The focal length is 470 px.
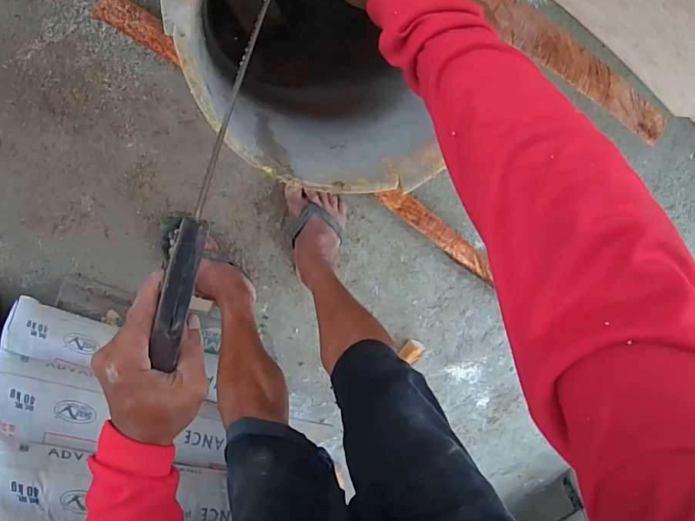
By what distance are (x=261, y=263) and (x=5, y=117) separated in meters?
0.576

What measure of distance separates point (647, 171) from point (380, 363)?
989 millimetres

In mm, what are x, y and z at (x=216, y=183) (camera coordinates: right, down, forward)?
(-235, -139, 825)

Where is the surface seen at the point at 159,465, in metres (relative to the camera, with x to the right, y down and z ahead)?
(-0.139, 0.157, 0.313)

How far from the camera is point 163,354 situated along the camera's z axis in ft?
0.979

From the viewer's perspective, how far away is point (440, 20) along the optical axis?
0.258 m

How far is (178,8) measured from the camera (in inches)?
12.52

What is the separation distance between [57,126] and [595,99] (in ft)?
2.611

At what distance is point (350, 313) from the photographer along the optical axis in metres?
0.743

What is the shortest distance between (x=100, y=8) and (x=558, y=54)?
63.4 cm

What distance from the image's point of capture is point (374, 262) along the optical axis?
1017 mm

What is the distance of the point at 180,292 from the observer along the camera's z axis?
0.283 m

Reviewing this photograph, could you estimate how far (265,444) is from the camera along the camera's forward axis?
573 millimetres

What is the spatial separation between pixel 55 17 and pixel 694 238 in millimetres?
1854

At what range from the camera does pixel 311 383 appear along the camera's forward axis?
1171 millimetres

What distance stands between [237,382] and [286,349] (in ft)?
1.325

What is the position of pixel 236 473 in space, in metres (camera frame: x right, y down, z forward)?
(-0.140, 0.278, 0.559)

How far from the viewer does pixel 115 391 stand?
287 mm
